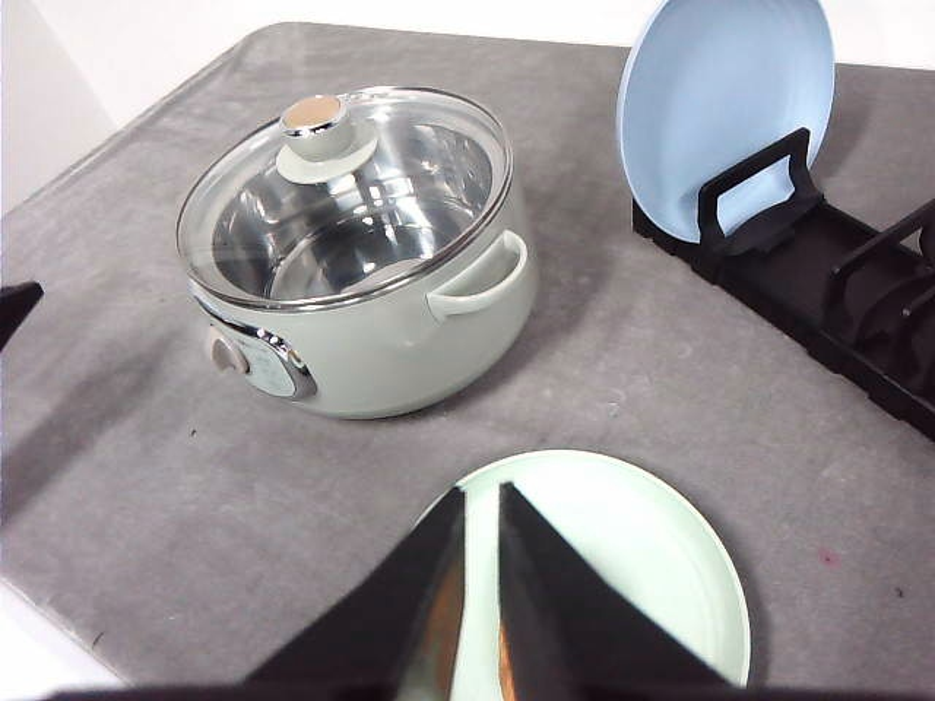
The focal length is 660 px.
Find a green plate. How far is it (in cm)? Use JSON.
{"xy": [659, 570], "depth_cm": 38.5}
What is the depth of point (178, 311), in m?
0.619
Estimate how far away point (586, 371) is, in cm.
49.0
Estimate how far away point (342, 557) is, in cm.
43.2
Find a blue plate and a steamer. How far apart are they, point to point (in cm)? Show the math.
Blue plate: at (722, 102), depth: about 50.7 cm
Steamer: at (393, 338), depth: about 41.0 cm
Difference in the image plane: about 29.9 cm
Depth difference = 50.7 - 41.0 = 9.7 cm
Distance = sqrt(difference in the image plane^2 + depth difference^2) = sqrt(29.9^2 + 9.7^2) = 31.4 cm
